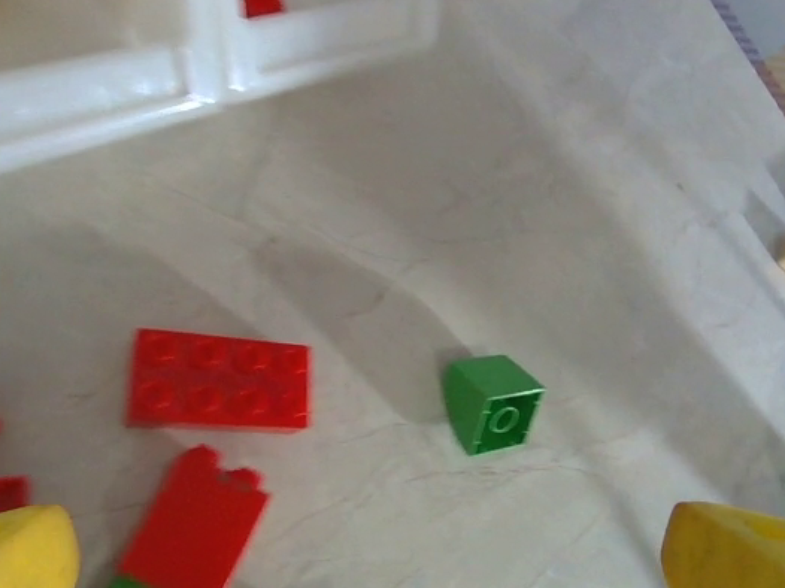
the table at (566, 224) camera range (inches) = 13
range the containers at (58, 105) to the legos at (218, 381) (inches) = 4
